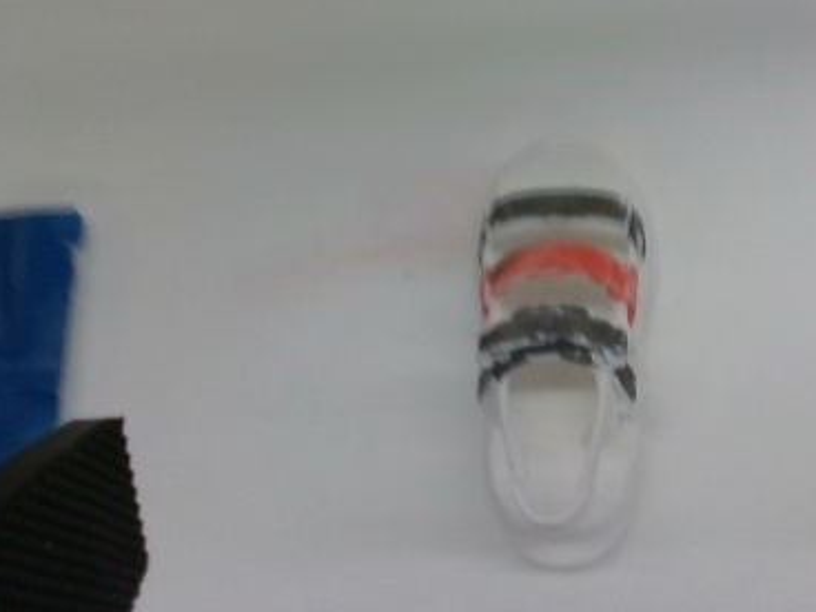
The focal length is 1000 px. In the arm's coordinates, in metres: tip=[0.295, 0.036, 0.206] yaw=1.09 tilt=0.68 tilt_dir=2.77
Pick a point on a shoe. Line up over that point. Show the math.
Shoe: pixel (559, 353)
Going straight down, the gripper lands at: (600, 527)
Offset right in the picture ≈ -0.010 m
Offset up in the picture ≈ 0.047 m
Picture right, in the arm's axes = (cos(yaw), sin(yaw)) = (cos(1.09), sin(1.09)) = (0.462, 0.887)
Picture up, in the arm's axes = (-sin(yaw), cos(yaw)) = (-0.887, 0.462)
Move = offset right * picture right + offset up * picture up = -0.010 * (0.462, 0.887) + 0.047 * (-0.887, 0.462) = (-0.046, 0.013) m
Goal = tip + move = (0.295, 0.036) + (-0.046, 0.013) = (0.249, 0.049) m
Distance to move = sqrt((-0.046)^2 + 0.013^2) = 0.048 m
Lined up to begin with (within 0.02 m)? 0.048 >= 0.02, so no
